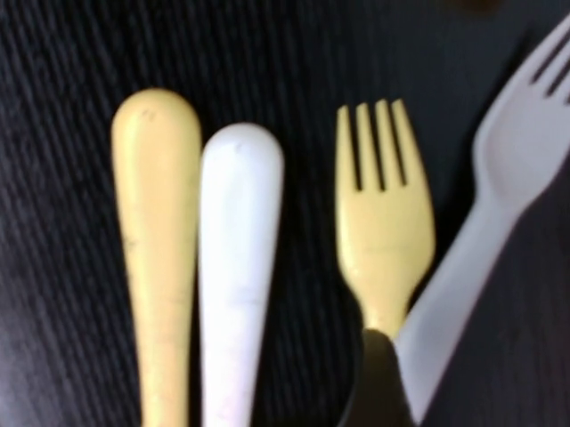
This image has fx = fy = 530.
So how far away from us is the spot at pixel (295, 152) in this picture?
It's roughly 148 mm from the lens.

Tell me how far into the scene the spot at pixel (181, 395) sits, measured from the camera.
I'd estimate 153 mm.

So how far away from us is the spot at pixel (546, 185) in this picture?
The spot at pixel (546, 185) sits about 155 mm away.

